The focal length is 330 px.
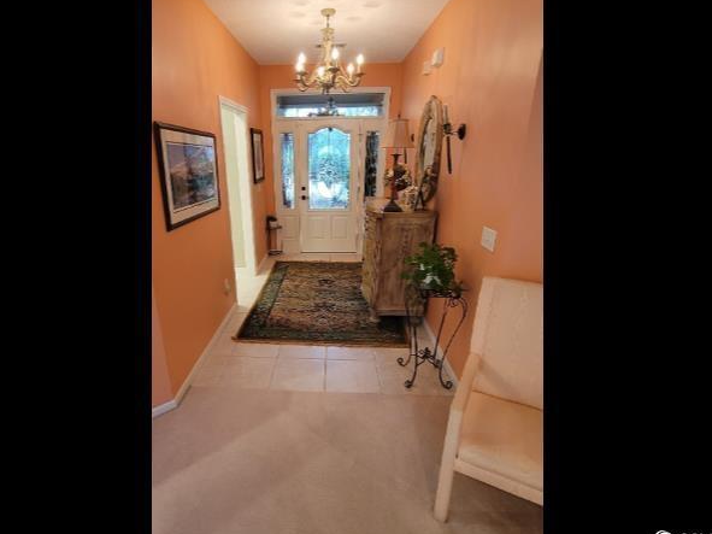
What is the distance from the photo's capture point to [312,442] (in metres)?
1.74

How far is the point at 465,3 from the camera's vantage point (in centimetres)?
208

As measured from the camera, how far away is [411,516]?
1.40 metres

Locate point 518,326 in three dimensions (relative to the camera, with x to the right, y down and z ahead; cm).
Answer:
(72, 26, 149)

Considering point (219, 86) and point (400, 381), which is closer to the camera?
point (400, 381)

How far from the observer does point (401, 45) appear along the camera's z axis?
3.42m

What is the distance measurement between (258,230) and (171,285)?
2.35 metres

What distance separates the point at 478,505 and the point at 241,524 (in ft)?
3.29

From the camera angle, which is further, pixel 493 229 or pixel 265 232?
pixel 265 232

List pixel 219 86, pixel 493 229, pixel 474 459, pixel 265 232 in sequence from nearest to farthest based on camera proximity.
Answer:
pixel 474 459 < pixel 493 229 < pixel 219 86 < pixel 265 232

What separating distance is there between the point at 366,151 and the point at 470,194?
2837 millimetres

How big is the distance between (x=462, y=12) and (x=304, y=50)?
198 centimetres

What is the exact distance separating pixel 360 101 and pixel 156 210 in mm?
3512

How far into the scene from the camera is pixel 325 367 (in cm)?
239

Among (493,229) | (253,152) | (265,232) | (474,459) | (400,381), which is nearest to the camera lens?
(474,459)

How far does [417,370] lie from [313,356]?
775mm

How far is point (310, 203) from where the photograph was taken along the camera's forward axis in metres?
4.73

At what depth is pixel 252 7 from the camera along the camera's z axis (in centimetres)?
243

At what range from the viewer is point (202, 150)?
7.49ft

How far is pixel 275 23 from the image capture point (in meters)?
2.75

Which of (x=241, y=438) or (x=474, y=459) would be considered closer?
(x=474, y=459)

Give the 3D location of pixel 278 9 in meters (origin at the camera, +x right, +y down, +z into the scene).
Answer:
(-0.60, -1.99, 2.46)

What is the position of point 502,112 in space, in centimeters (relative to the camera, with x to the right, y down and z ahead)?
(73, -76, 162)
